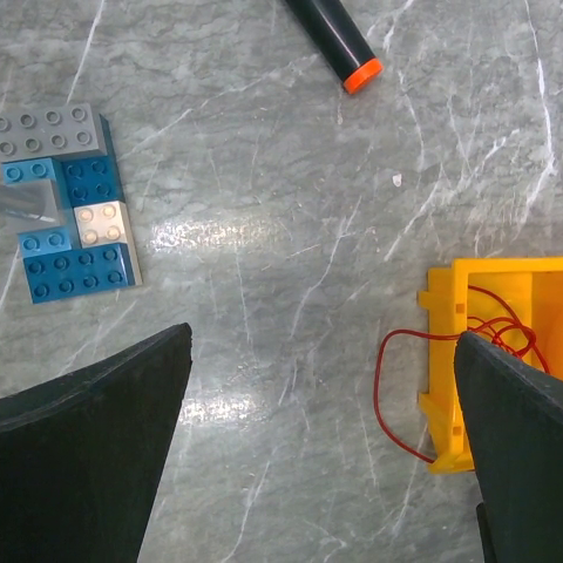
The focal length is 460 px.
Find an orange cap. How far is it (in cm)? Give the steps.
Location: (371, 69)
Opposite edges: (347, 89), (379, 62)
Span in pixels = √((379 - 347)² + (89 - 62)²) = 42 px
Actual span ≈ 3.1 cm
Distance = focal length × actual span / span in pixels = 460 × 3.1 / 42 = 34.0 cm
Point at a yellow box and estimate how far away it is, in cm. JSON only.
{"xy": [554, 293], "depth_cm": 38.8}
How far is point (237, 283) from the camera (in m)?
0.37
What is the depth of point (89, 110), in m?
0.31
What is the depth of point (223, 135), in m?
0.36
